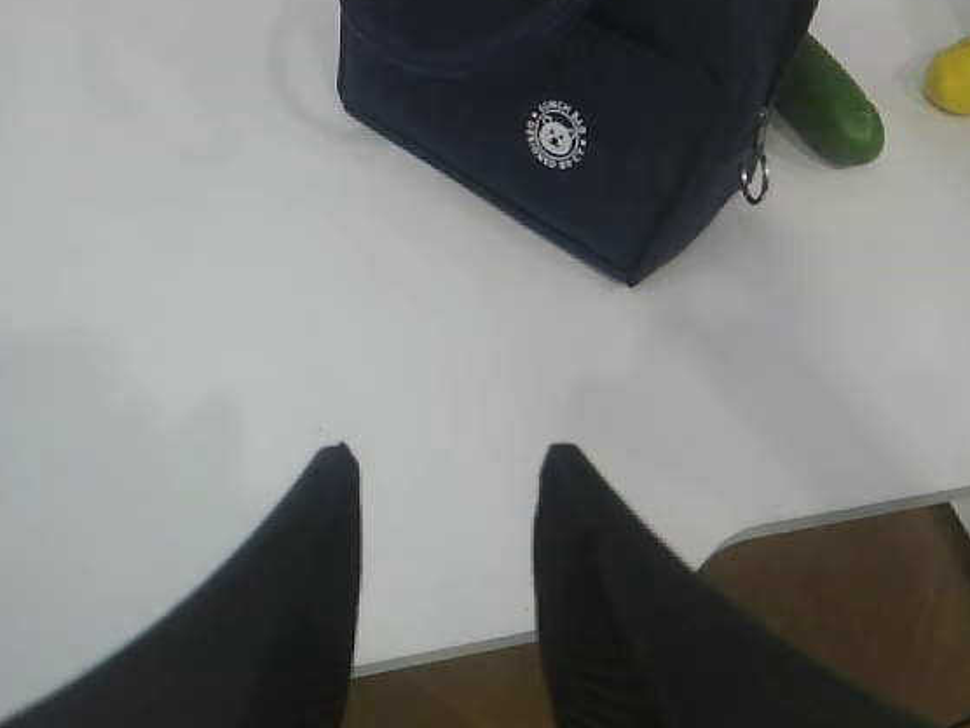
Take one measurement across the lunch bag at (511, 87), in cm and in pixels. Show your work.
Physical size: about 23.8 cm
Edges: (339, 87), (775, 87)
Apparent size = 775 - 339 = 436 px
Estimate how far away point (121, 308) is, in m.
0.428
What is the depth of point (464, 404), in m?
0.402
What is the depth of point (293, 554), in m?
0.088
